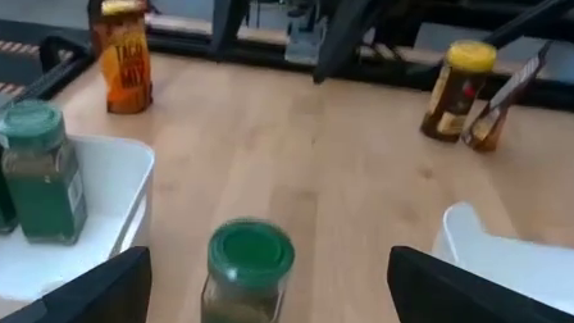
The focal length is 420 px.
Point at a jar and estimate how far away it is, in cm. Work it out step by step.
Pixel: (246, 300)
Edges: (203, 289), (279, 308)
Size in the image = √((279 - 203)² + (308 - 289)²) = 78 px
True size ≈ 4.0 cm
Depth = focal length × true size / size in the image = 420 × 4.0 / 78 = 21.5 cm
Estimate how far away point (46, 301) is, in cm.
7.2
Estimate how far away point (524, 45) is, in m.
0.774
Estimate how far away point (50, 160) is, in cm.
29.1
